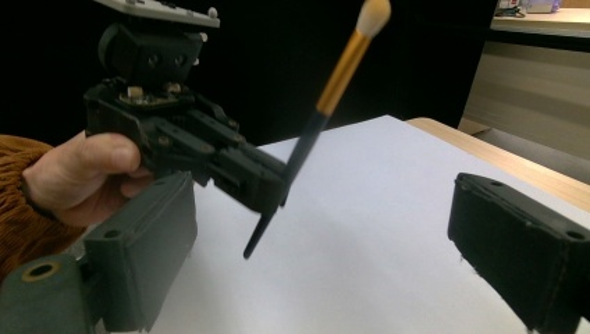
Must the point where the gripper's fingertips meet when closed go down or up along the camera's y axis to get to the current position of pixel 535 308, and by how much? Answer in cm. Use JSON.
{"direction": "down", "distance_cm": 2.5}

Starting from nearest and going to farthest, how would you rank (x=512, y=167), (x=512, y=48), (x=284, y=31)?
(x=512, y=167) → (x=284, y=31) → (x=512, y=48)

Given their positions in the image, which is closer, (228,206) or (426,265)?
(426,265)

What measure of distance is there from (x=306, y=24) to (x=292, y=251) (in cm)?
81.1

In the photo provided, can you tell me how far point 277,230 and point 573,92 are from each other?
143.2 cm

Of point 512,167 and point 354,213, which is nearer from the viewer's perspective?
point 354,213

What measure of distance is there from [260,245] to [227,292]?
63 mm

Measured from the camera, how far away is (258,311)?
259 mm

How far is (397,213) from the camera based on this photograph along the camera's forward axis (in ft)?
1.170

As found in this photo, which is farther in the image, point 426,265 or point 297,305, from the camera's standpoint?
point 426,265

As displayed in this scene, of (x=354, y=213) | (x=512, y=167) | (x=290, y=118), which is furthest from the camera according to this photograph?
(x=290, y=118)

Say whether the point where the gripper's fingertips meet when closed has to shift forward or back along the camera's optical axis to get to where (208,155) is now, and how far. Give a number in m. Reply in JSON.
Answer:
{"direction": "forward", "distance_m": 0.047}

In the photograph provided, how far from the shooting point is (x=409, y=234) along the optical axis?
12.89 inches

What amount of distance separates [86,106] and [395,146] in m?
0.437

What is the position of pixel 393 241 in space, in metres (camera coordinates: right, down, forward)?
(0.105, 0.080, 0.320)

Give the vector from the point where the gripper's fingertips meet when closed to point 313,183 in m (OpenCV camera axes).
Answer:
(0.018, 0.017, 0.311)

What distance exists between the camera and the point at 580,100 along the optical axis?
1.158 meters

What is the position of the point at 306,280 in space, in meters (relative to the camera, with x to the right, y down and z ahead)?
(0.012, 0.107, 0.283)

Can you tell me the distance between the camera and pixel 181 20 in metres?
0.173

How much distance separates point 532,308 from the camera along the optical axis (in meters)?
0.067

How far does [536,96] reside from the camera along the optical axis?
4.233ft

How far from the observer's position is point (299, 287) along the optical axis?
278 mm

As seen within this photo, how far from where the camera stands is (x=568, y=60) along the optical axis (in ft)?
3.812

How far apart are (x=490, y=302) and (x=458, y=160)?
24.8cm

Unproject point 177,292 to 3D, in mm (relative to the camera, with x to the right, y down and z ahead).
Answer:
(-108, 117, 278)

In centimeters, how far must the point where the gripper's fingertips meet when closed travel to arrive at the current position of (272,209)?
5.1

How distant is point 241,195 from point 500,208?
0.115 m
